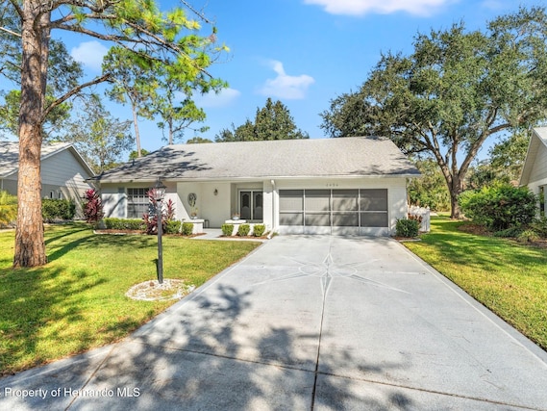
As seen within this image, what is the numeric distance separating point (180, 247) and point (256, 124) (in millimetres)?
29686

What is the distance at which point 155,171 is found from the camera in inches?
556

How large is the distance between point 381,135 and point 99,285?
20.4 meters

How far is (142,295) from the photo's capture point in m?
4.93

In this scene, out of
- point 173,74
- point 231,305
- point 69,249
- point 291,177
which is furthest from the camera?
point 291,177

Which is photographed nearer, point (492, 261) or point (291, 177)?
point (492, 261)

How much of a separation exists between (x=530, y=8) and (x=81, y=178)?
108 feet

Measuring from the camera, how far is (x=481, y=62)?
1735cm

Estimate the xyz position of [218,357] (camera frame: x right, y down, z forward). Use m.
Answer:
(-0.60, 1.65, 3.08)

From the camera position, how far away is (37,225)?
21.2ft

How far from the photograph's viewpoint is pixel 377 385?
2611mm

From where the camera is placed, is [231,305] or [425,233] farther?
[425,233]

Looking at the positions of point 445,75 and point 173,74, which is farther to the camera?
point 445,75

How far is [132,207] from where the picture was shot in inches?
567

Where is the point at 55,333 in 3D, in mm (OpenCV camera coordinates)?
(-2738, 1604, 3551)

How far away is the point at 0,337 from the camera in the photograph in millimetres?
3431

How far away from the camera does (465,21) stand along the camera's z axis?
18549 millimetres

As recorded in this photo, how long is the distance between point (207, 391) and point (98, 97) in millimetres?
8919

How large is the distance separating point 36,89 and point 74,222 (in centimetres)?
1360

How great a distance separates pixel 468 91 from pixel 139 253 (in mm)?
19012

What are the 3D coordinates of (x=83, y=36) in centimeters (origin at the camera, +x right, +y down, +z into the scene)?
(-438, -390, 651)

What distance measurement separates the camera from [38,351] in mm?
3143

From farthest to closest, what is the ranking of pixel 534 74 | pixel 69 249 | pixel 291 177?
pixel 534 74 > pixel 291 177 > pixel 69 249
